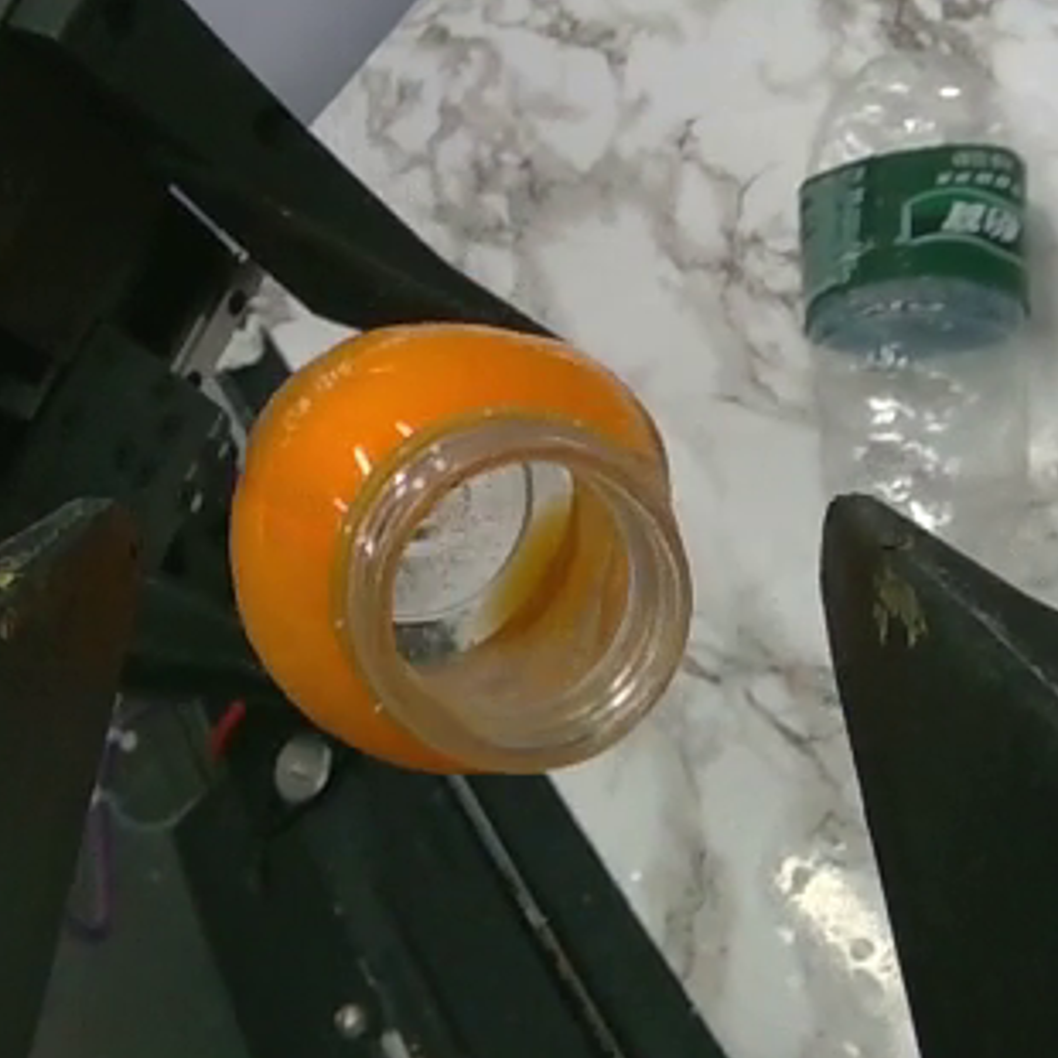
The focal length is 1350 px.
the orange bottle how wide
5.9 cm

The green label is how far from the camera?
43.2 cm

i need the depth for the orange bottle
19.0 cm

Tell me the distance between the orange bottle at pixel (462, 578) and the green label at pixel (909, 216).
28.6 cm

